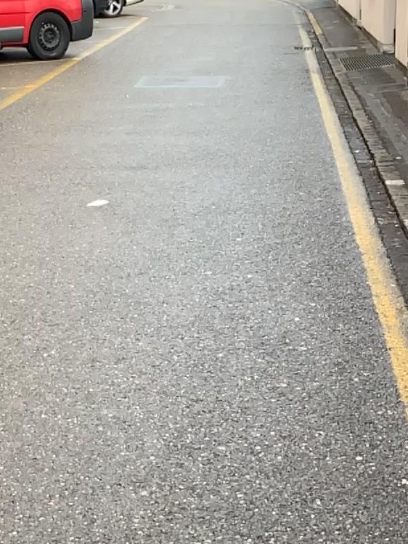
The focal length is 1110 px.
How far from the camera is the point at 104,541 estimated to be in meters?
2.99

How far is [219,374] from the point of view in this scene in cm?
417

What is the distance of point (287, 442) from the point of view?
361cm

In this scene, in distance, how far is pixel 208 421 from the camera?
376cm
